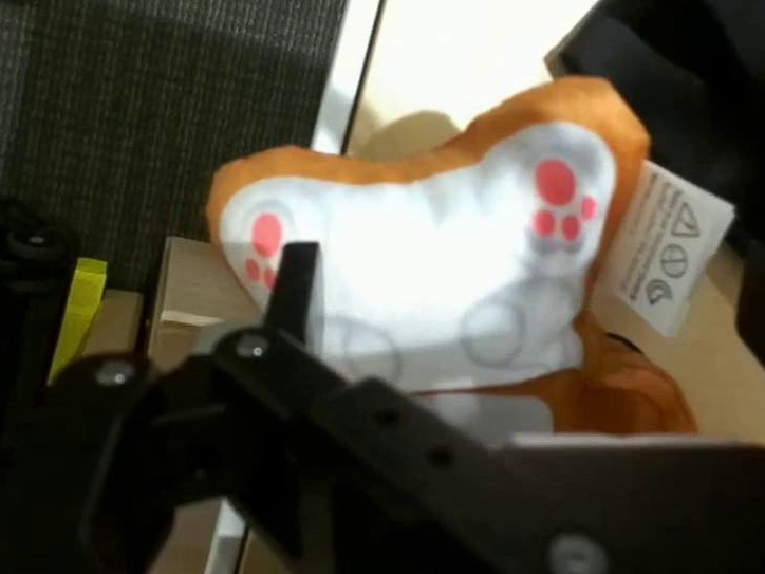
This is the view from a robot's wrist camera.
Looking at the picture, what's the actual width of the printed white tag? Tell me briefly.
Answer: Around 2.1 cm, I'd say.
Longest visible extent of the printed white tag? Tell me briefly.
Answer: close to 3.1 cm
What distance separates the printed white tag from the camera? Tell me briefly.
Answer: The camera is 16.8 cm from the printed white tag.
